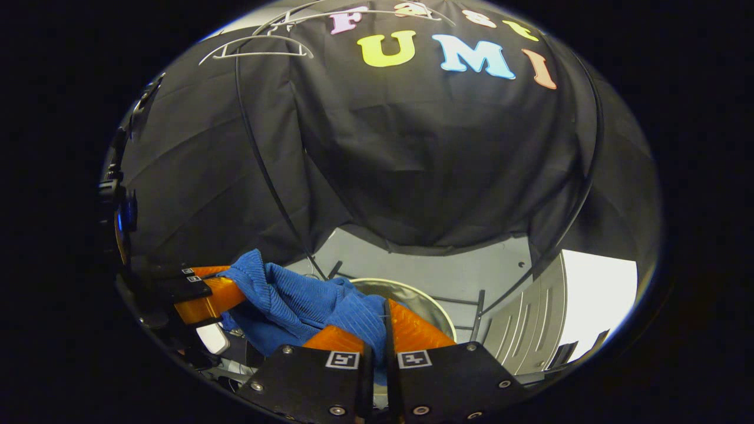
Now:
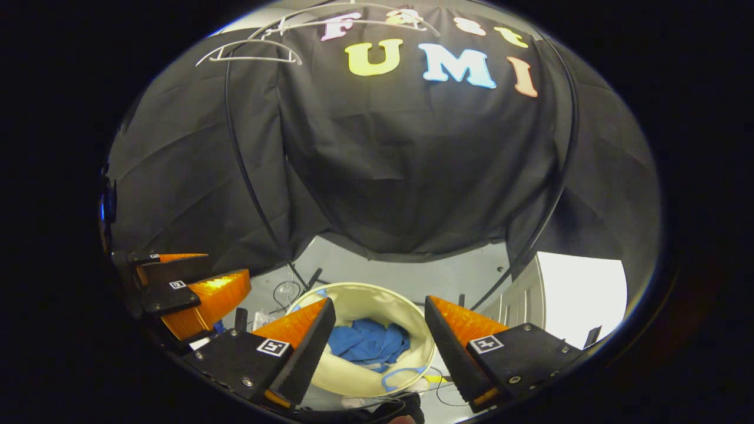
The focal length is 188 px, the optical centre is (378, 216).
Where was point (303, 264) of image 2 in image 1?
[323, 256]
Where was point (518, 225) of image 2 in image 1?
[540, 220]
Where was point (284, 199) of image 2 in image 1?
[304, 192]
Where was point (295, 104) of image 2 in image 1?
[311, 97]
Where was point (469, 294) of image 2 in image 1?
[489, 290]
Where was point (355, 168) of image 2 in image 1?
[376, 159]
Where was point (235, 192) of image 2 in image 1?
[253, 186]
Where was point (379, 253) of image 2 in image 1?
[400, 246]
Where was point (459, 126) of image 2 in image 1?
[481, 116]
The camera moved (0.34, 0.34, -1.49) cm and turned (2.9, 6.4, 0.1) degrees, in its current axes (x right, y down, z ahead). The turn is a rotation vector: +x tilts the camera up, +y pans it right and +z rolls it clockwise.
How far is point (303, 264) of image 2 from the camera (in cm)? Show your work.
In image 1: (323, 256)
Lens distortion: too large to triangulate
Depth ≈ 105.0 cm
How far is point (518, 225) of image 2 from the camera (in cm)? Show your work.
In image 1: (540, 220)
Lens distortion: too large to triangulate
Depth ≈ 95.2 cm
